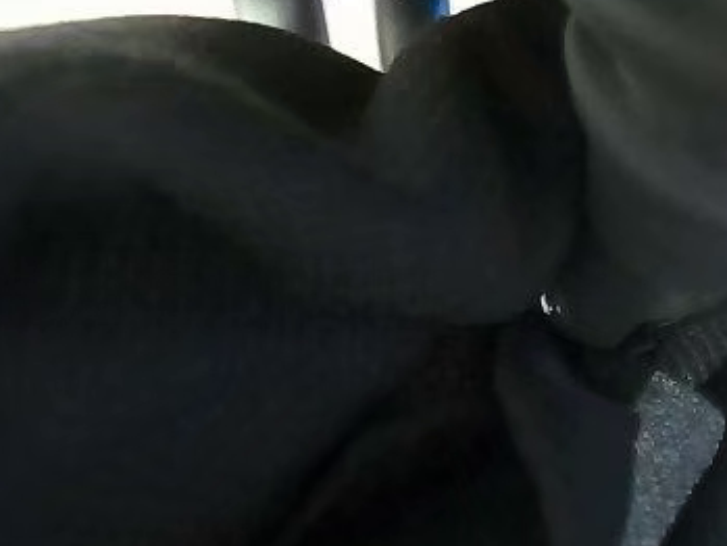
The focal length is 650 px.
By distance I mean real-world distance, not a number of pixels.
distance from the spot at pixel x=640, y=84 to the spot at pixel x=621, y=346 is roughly 0.027 meters
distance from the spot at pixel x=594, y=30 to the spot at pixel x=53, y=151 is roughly 0.055 meters
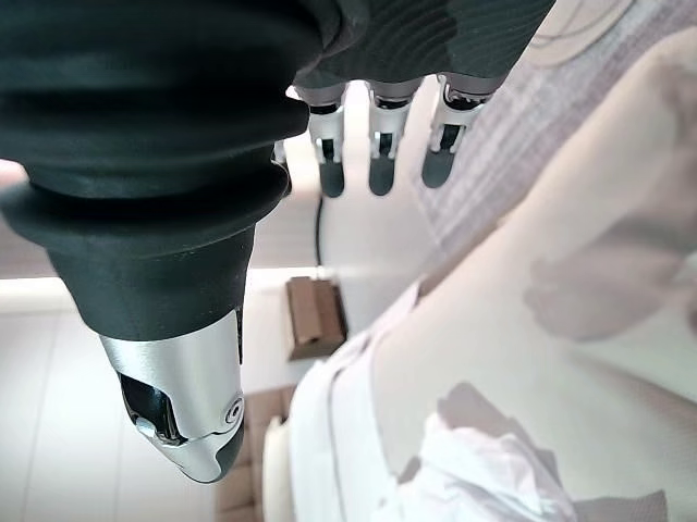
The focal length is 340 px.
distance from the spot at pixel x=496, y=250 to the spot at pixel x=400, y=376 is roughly 0.273 meters
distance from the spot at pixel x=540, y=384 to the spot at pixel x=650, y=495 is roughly 0.113 meters
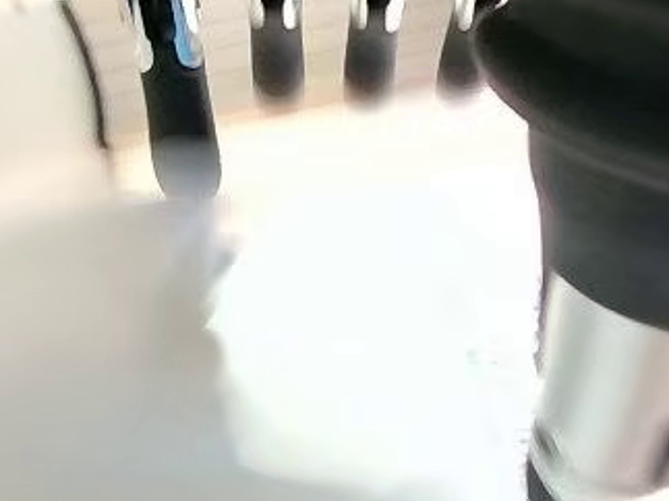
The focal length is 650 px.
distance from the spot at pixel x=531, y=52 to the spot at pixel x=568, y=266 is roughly 0.028 meters
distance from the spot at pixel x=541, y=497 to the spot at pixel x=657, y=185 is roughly 0.072 meters
